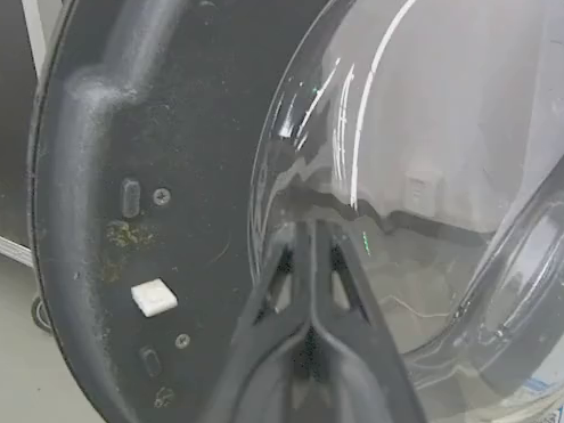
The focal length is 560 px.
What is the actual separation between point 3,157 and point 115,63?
0.821 m

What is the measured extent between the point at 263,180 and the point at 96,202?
0.075 meters

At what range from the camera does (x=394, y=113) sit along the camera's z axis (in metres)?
0.265

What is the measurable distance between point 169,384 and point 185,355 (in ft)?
0.052

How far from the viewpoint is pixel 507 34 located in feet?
0.924

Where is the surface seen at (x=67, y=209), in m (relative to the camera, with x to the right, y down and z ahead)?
(-0.086, -0.001, 0.231)

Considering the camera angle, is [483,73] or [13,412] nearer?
[483,73]

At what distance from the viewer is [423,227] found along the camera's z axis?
287mm

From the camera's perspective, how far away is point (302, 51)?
0.256m

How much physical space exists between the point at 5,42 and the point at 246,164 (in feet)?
2.361

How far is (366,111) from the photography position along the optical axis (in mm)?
258

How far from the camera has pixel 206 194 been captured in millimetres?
253

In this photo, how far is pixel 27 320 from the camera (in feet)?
3.735

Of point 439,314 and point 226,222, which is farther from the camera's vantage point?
point 439,314

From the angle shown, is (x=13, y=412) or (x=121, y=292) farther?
(x=13, y=412)

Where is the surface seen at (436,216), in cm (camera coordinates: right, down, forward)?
(8.2, 0.3, 29.0)

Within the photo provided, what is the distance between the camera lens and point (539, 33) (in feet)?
0.944

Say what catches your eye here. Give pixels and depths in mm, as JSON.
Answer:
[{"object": "door", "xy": [162, 91], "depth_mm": 231}]
